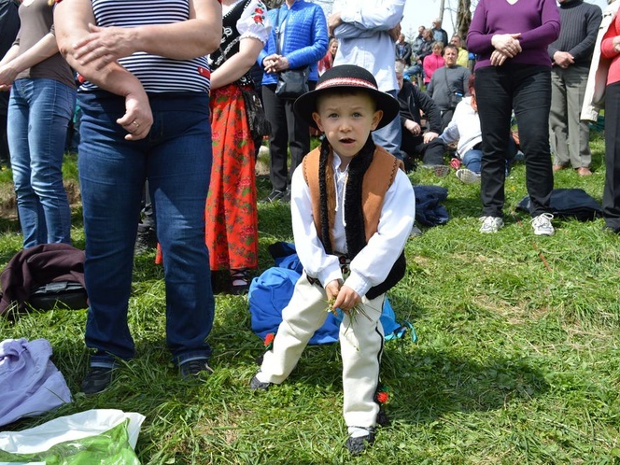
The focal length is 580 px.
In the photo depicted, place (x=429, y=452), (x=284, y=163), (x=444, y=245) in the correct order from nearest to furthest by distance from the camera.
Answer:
(x=429, y=452)
(x=444, y=245)
(x=284, y=163)

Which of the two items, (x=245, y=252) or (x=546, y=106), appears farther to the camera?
(x=546, y=106)

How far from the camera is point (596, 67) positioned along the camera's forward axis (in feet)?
15.1

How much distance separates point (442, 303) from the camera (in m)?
3.53

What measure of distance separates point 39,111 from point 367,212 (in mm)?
2689

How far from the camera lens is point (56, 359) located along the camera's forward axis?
2.88m

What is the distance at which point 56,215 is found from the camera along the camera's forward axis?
13.2 ft

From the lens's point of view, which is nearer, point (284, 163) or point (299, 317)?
point (299, 317)

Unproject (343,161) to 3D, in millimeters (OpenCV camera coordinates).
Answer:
(142, -306, 2473)

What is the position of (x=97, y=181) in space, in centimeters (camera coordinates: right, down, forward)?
(-92, -22, 250)

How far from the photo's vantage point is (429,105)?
8.78 meters

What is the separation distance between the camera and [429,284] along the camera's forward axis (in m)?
3.85

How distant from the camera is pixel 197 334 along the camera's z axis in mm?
2743

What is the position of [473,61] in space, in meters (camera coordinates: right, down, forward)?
(3.51, -3.67, 12.37)

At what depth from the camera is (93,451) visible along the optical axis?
1.98m

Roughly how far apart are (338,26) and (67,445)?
438cm

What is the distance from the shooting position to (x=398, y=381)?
2.75 metres

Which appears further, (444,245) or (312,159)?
(444,245)

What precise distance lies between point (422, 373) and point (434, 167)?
512cm

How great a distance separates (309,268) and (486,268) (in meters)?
2.14

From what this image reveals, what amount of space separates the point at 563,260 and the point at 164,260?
2826mm

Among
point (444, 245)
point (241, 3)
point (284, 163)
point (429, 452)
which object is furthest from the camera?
point (284, 163)

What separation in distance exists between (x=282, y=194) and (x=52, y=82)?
112 inches
